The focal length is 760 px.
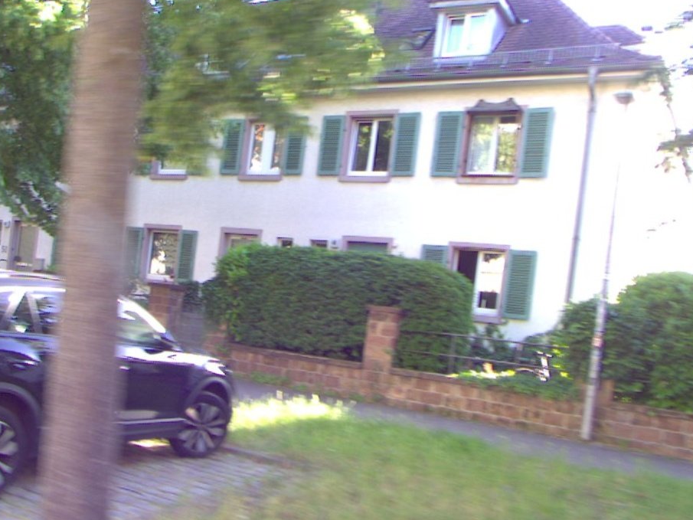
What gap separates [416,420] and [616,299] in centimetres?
409

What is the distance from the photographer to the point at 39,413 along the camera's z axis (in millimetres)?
5171

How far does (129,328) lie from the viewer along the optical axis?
276cm

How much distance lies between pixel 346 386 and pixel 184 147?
9.08 metres

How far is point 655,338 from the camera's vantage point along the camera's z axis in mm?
11093

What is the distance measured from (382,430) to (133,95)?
6.43 m

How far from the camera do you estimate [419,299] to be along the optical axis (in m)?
12.6

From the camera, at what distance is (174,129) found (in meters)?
3.95

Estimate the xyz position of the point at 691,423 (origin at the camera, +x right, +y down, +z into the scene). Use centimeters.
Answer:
(461, 213, 1045)

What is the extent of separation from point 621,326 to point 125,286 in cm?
937

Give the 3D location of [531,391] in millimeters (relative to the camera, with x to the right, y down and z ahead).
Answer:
(2712, 1884, 11298)

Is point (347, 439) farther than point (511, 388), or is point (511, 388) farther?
point (511, 388)

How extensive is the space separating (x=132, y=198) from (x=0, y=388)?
111 inches

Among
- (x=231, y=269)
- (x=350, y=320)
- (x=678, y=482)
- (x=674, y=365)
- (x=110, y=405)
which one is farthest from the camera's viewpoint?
(x=231, y=269)

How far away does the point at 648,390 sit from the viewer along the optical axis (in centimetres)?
1112

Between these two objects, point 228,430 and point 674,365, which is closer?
point 228,430

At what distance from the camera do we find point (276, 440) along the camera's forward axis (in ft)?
26.6

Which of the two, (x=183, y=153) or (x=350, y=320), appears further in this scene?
(x=350, y=320)

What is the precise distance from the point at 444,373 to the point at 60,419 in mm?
8429

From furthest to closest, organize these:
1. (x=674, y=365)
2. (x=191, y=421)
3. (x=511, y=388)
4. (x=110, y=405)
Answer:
(x=511, y=388) → (x=674, y=365) → (x=191, y=421) → (x=110, y=405)

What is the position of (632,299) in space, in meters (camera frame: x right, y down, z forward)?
(4.28, 0.60, 11.87)

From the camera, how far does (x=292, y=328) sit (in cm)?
1331

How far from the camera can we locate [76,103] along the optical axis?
2725 millimetres
